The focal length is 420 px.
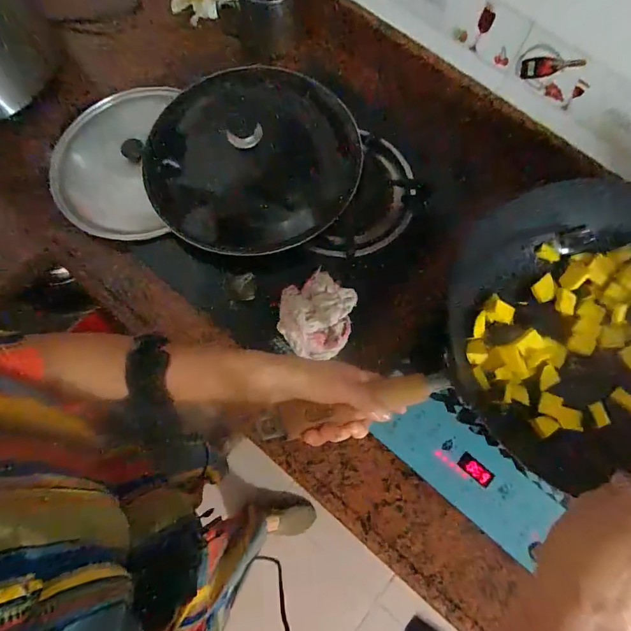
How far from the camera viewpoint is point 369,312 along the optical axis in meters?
0.600

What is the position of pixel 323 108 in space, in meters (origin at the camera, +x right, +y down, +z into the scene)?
(0.012, -0.322, 0.654)

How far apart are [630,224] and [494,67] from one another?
0.282 metres

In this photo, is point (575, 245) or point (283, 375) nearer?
point (283, 375)

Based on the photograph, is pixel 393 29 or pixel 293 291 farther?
pixel 393 29

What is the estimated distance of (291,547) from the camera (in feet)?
3.607

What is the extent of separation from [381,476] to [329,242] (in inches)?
13.27

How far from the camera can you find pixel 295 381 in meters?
0.391

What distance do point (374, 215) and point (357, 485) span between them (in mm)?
380

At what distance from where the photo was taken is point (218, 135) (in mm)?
671

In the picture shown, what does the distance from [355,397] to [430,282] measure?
252 millimetres

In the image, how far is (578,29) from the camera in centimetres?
48.8

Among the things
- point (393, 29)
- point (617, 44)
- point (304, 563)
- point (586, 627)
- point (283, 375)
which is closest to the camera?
point (586, 627)

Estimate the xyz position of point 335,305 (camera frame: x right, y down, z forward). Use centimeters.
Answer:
(2.7, -1.3, 57.2)

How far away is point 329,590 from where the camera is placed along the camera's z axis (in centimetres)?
92.7

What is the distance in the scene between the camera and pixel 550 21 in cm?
50.2

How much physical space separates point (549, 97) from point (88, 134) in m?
0.697

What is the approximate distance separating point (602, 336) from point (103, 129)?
2.589 feet

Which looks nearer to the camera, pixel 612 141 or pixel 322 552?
pixel 612 141

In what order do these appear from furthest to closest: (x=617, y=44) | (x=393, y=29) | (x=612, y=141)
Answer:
(x=393, y=29)
(x=612, y=141)
(x=617, y=44)

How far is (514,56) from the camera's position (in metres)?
0.564

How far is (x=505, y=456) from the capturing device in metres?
0.522

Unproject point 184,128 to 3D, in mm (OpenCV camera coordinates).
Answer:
(-207, -296, 668)
